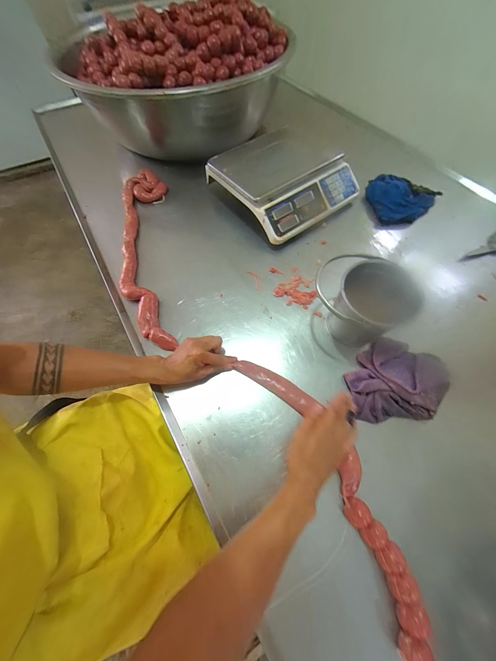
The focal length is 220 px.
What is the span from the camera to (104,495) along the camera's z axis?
0.334 metres

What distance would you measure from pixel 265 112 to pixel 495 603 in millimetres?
1248

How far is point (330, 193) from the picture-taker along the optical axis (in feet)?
2.048

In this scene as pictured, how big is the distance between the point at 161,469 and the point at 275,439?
221mm

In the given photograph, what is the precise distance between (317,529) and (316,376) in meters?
0.426

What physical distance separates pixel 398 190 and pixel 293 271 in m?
0.369

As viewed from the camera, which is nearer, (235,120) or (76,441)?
(76,441)

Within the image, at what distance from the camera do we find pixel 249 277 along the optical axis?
57.9 cm

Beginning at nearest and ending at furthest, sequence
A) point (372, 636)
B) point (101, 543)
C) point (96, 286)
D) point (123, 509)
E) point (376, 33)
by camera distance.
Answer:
point (101, 543) < point (123, 509) < point (372, 636) < point (376, 33) < point (96, 286)

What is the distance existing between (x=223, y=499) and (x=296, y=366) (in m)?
0.272

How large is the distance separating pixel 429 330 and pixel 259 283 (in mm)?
401

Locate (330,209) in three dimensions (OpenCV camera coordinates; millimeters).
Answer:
(230, -339, 629)

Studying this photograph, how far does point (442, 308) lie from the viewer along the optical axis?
51.4 cm

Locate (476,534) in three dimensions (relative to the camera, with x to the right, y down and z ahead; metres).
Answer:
(0.390, 0.347, 0.382)

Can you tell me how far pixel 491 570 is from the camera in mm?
362

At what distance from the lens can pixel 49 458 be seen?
0.343 meters

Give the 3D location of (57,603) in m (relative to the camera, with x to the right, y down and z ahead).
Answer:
(-0.234, 0.336, 0.276)

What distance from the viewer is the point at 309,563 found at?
532mm

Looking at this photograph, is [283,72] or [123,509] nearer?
[123,509]

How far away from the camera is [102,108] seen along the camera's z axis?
0.684 metres

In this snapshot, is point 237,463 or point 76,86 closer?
point 237,463

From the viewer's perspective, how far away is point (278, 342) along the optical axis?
0.503 meters

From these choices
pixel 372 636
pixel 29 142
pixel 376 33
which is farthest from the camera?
pixel 29 142
